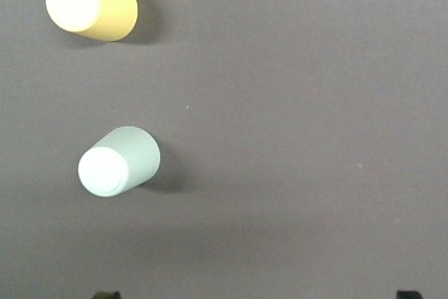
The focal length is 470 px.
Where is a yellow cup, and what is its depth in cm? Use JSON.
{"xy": [93, 6], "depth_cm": 47.1}
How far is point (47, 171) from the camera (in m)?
0.60
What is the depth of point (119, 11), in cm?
51.3
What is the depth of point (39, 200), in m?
0.61
